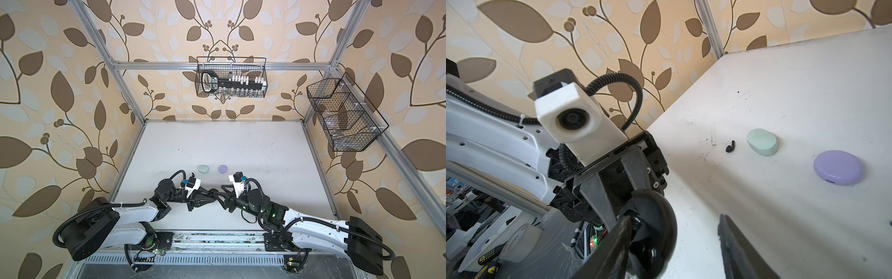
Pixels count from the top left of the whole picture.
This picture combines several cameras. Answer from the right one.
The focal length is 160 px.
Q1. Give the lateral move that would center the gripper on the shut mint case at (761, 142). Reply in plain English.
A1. Best guess: 16.9 cm to the right.

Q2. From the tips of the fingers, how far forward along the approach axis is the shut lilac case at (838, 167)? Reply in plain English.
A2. 11.0 cm ahead.

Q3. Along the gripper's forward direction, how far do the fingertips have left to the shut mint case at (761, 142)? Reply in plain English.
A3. The shut mint case at (761, 142): 19.9 cm.

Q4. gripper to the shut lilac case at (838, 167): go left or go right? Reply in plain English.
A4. It's right for the shut lilac case at (838, 167).

